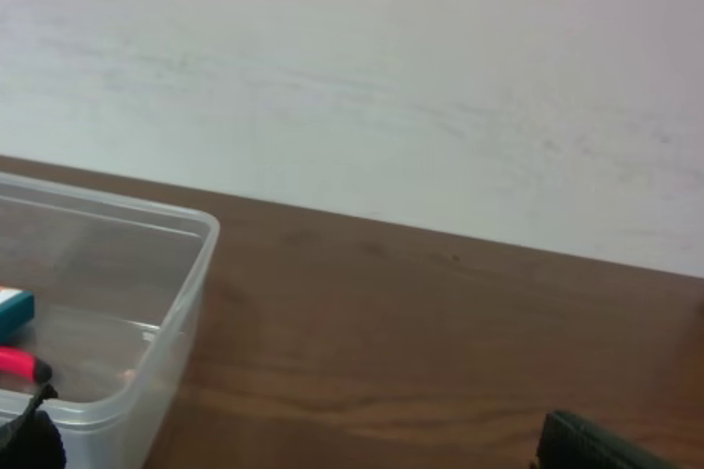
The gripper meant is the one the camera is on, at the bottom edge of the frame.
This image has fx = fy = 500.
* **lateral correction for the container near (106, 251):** Left
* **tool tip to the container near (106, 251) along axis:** 252 mm
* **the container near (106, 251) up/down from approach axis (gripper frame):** Down 63 mm
